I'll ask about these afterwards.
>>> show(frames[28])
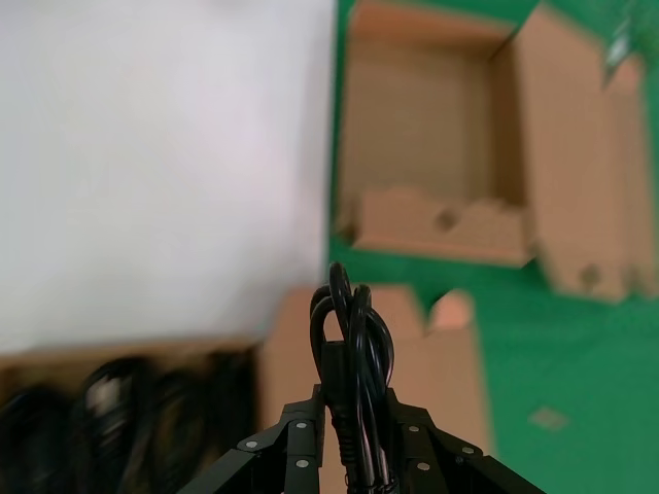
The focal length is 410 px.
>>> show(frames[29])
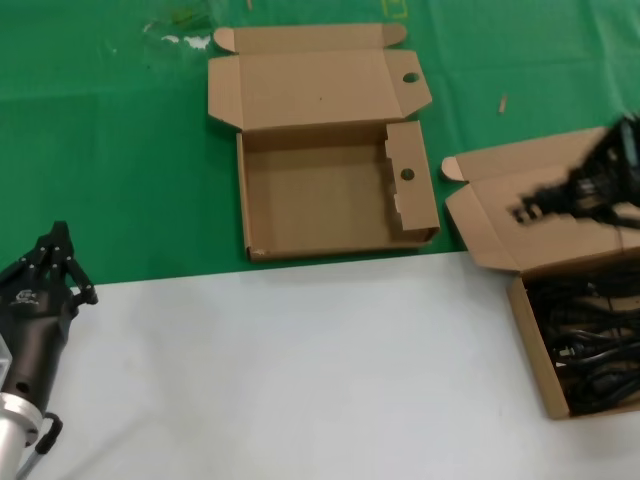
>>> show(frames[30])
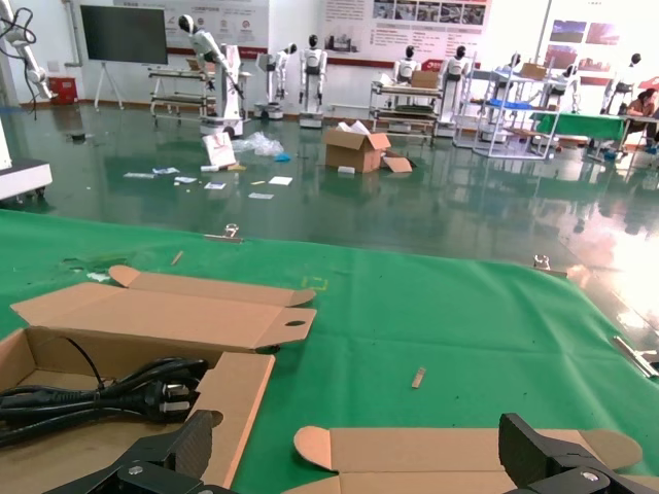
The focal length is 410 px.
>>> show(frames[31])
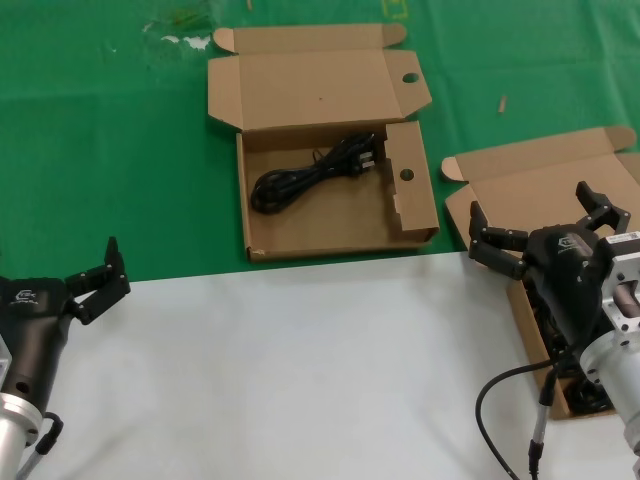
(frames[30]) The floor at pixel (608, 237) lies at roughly 3.060 m from the camera.
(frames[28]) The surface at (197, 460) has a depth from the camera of 0.287 m.
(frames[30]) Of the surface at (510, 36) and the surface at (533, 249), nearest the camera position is the surface at (533, 249).
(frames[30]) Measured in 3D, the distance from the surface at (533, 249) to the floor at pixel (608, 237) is 0.769 m.
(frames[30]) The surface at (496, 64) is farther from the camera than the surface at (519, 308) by 4.615 m.
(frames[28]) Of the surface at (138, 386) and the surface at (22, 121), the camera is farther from the surface at (22, 121).
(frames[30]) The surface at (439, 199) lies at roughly 3.573 m from the camera.
